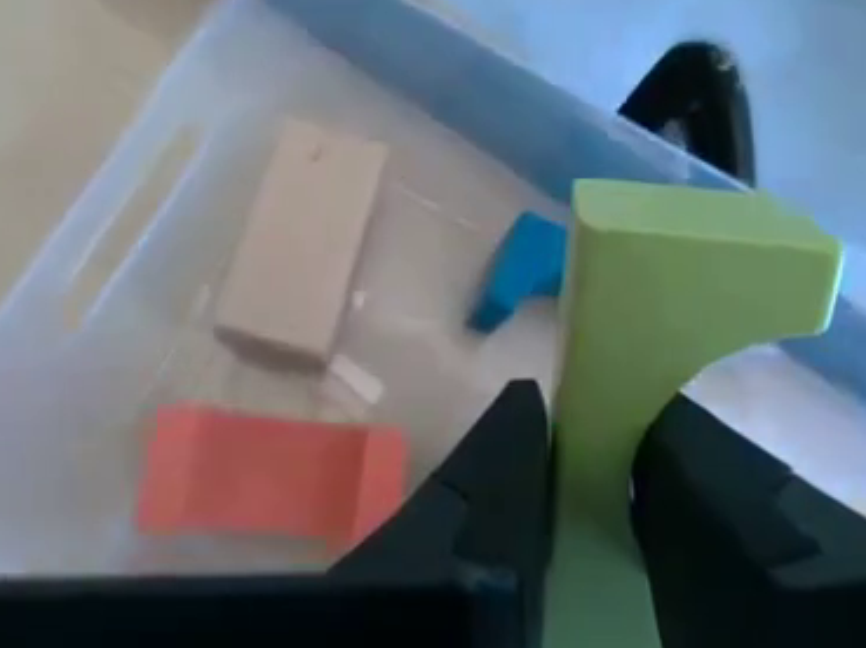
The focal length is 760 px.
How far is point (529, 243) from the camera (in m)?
0.213
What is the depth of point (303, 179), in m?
0.204
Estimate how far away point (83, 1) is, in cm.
23.4
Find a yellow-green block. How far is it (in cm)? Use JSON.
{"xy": [691, 313], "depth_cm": 8.4}
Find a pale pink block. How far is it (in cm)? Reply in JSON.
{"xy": [299, 243], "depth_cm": 19.9}
